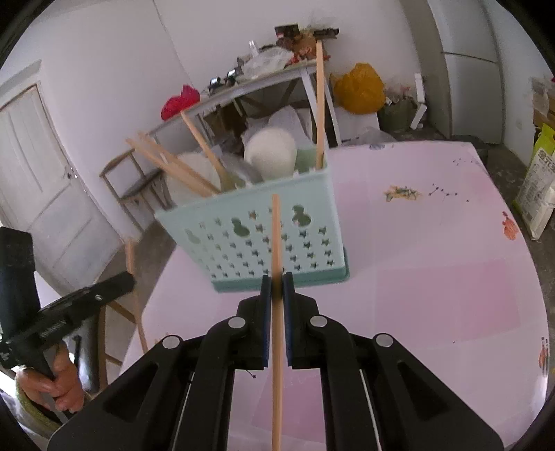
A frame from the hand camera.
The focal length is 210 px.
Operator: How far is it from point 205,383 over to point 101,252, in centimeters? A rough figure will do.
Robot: Around 219 centimeters.
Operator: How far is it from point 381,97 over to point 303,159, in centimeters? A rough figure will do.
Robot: Around 168 centimeters.
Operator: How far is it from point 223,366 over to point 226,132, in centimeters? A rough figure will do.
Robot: Around 180 centimeters.
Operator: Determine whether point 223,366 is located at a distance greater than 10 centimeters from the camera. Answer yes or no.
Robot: No
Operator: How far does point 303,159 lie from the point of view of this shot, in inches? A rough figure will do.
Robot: Around 8 inches.
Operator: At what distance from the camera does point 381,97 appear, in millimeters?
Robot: Around 1307 millimeters.
